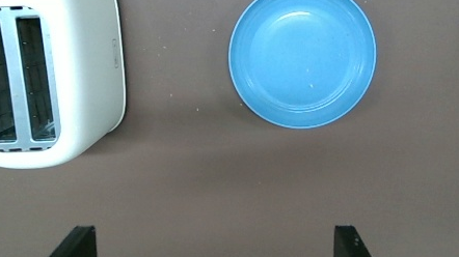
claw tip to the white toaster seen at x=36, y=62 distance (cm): 34.2
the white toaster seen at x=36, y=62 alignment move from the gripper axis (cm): 20.7 left and 6.0 up
